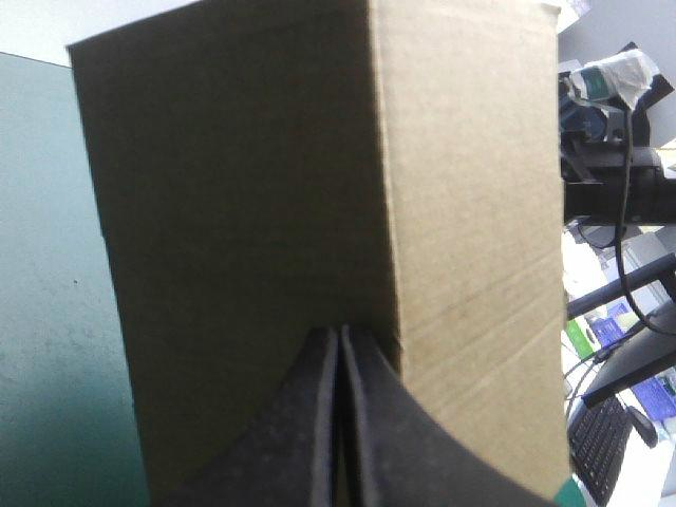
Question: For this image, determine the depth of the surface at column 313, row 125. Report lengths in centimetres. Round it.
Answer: 12

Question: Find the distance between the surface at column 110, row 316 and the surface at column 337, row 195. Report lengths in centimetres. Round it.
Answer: 39

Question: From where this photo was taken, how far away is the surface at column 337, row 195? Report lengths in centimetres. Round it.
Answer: 12

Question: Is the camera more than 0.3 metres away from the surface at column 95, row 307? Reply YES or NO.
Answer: YES

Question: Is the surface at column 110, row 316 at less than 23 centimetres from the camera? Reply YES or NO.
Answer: NO

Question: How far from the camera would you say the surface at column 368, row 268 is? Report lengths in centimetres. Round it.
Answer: 12

